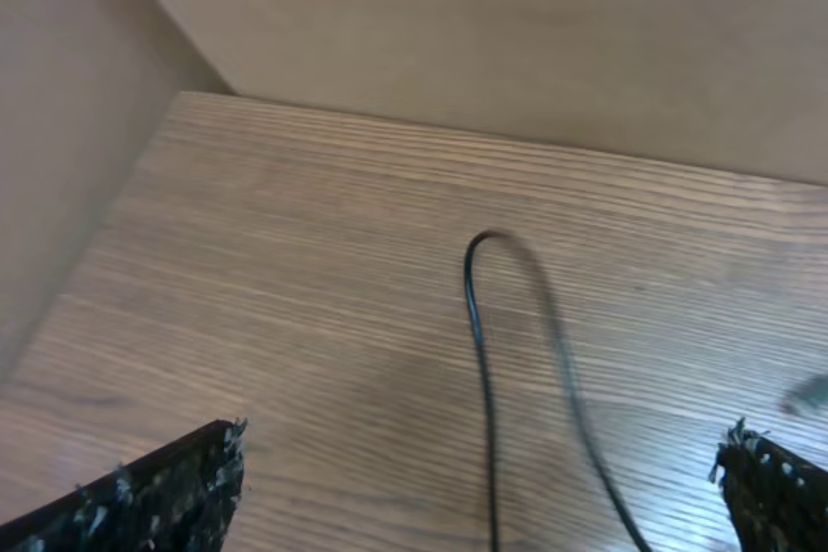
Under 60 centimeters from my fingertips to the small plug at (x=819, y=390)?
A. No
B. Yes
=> B. Yes
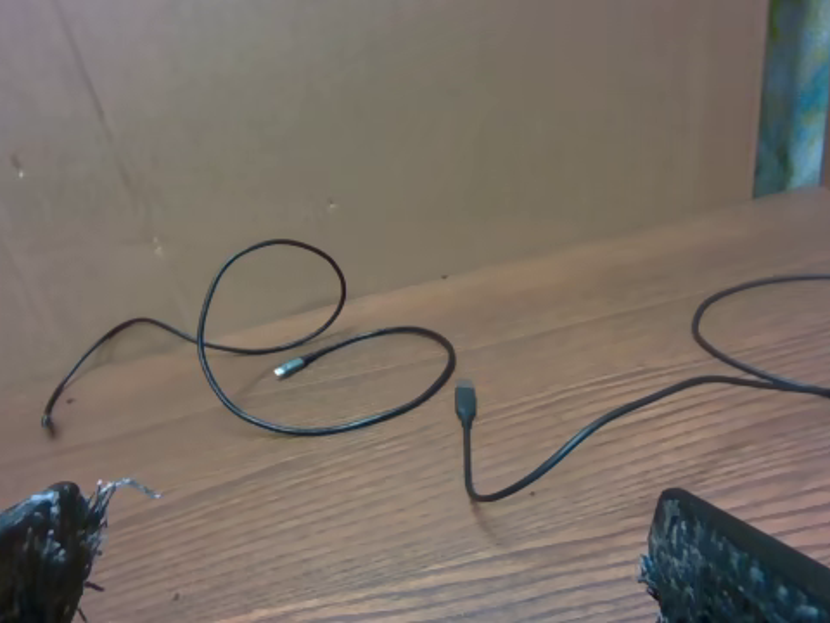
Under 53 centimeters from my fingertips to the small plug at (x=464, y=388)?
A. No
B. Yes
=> B. Yes
